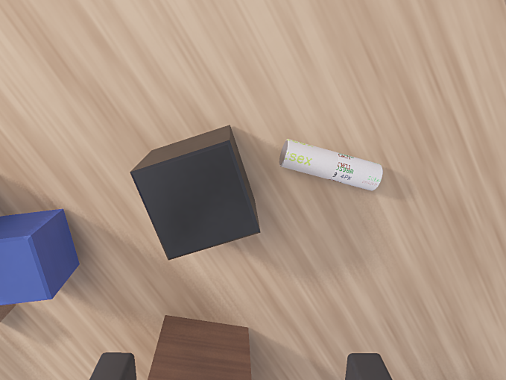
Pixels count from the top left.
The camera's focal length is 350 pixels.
Q1. sideways and vertical correction to aim the gripper at the cube at column 197, row 193, in m? Round it.
A1. left: 0.02; up: 0.04

Q2. sideways and vertical correction to aim the gripper at the battery at column 330, row 165, in m? Round it.
A2. right: 0.04; up: 0.04

Q3. Given the gripper's current pointing direction, how far ahead of the fingertips is the block at column 22, row 257, in m? Round it.
A3. 0.05

